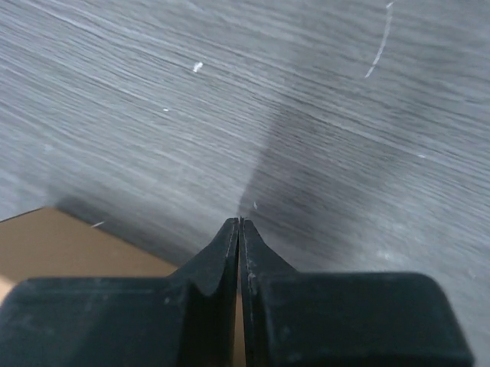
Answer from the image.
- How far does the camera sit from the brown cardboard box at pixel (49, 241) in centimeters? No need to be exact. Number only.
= 16
